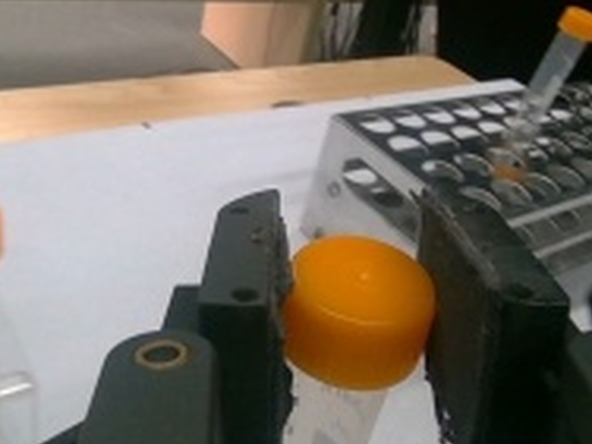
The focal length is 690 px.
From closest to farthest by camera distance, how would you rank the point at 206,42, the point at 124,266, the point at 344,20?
the point at 124,266
the point at 344,20
the point at 206,42

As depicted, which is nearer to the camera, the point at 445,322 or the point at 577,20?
the point at 445,322

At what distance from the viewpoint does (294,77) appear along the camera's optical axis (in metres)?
0.615

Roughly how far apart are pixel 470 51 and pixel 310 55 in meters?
0.619

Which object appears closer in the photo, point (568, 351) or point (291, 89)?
point (568, 351)

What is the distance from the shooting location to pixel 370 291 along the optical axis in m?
0.097

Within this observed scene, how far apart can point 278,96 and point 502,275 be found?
506mm

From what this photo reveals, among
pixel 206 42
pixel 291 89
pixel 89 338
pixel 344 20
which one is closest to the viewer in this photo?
pixel 89 338

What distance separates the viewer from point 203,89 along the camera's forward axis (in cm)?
55.4

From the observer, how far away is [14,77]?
6.170 feet

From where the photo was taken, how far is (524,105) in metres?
0.414

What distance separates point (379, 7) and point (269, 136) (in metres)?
1.193

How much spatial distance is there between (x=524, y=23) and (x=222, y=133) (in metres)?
1.058

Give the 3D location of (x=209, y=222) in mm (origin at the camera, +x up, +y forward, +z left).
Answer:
(0, 375, 48)

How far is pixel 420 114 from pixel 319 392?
0.955 feet

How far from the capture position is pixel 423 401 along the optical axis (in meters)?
0.303

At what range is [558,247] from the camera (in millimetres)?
358

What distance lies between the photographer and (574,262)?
1.292 feet

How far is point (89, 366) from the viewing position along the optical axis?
0.901ft

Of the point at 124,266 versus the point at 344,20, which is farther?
the point at 344,20

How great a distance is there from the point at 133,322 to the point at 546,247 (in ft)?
0.679

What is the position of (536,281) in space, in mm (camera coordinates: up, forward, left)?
(-7, 81, -28)

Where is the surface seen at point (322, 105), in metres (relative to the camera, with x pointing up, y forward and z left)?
(0.089, 0.529, -0.020)
